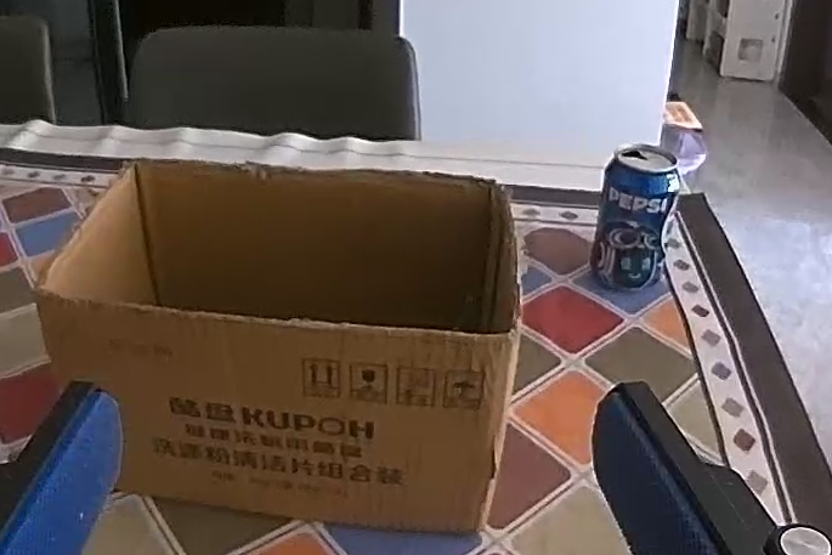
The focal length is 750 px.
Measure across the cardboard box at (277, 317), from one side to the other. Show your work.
Physical size ≈ 20.1 cm
Edge pixels: (261, 511), (290, 168)
Apparent size = √((290 − 261)² + (511 − 168)²) = 344 px
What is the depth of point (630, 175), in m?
0.550
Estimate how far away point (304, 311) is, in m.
0.491
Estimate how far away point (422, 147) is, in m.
0.859
